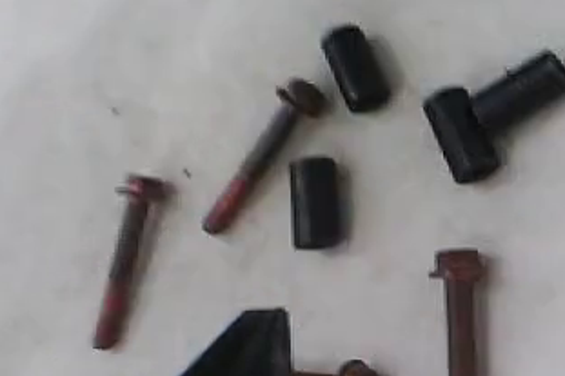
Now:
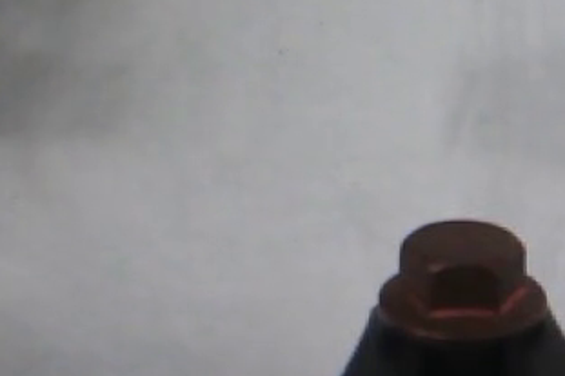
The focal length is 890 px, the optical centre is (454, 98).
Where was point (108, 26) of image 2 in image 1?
[536, 250]
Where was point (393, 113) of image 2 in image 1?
out of view
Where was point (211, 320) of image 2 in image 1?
out of view
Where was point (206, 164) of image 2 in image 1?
out of view
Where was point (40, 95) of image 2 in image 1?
[487, 305]
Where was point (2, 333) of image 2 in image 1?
out of view
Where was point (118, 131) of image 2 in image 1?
[547, 336]
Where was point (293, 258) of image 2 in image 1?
out of view
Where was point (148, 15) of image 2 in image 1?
out of view
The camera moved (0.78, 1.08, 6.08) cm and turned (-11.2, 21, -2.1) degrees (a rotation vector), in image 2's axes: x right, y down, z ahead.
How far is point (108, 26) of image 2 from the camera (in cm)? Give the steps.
Same point in image 1: (536, 250)
Lens distortion: small
With the camera's turn undone = (536, 250) rotated by (11.2, -21, 2.1) degrees = (201, 72)
Disparity in x = 201 - 108 = 93 px
Pixels from centre = 201 - 454 = -253 px
Depth = (focal length * move right - pixels from centre * move ahead) / disparity = (890 * 0.78 - (-253) * 6.08) / 93 = (694.2 - (-1538.24)) / 93 = 2232.44 / 93 = 24.0 cm
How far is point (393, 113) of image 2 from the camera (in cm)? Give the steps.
Same point in image 1: out of view, so can't triangulate
Depth by eye: about 23.8 cm
